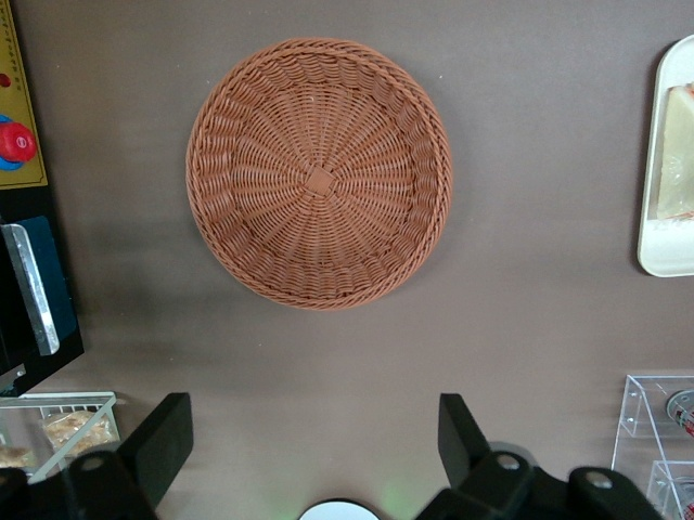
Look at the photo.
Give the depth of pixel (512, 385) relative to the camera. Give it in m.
The camera is 0.577 m from pixel (512, 385).

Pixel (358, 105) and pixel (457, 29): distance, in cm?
I get 13.2 cm.

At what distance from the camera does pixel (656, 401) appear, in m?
Roughly 0.568 m from the viewpoint.

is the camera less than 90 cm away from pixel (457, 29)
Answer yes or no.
yes

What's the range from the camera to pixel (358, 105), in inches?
It's about 18.5 in away.

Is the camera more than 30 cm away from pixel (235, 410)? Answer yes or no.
yes

